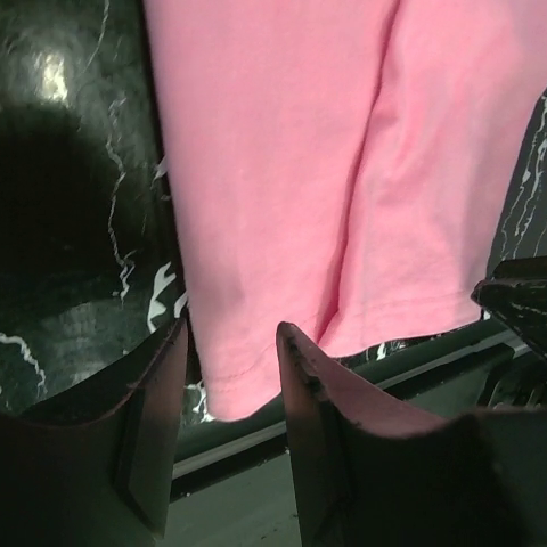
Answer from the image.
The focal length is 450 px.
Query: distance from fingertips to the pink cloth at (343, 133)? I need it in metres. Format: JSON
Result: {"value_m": 0.090}
